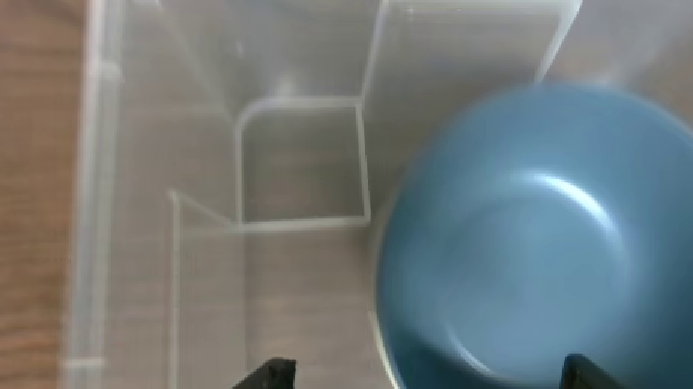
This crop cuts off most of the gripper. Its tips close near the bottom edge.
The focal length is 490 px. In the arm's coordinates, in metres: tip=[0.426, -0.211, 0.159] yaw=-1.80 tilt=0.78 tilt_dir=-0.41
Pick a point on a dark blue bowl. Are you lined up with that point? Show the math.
Dark blue bowl: at (574, 245)
Spot straight below the gripper: (355, 370)
Gap right in the image ≈ 0.107 m
Gap up in the image ≈ 0.063 m
Image right, in the arm's axes = (cos(yaw), sin(yaw)) = (cos(-1.80), sin(-1.80)) = (-0.227, -0.974)
Image up, in the arm's axes = (-sin(yaw), cos(yaw)) = (0.974, -0.227)
Move = gap right · image right + gap up · image up = 0.107 · (-0.227, -0.974) + 0.063 · (0.974, -0.227) = (0.037, -0.119) m
Goal = tip + move = (0.426, -0.211) + (0.037, -0.119) = (0.463, -0.330) m
Distance to move = √(0.037² + (-0.119)²) = 0.125 m
Lined up (within 0.02 m)? 0.125 ≥ 0.02, so no
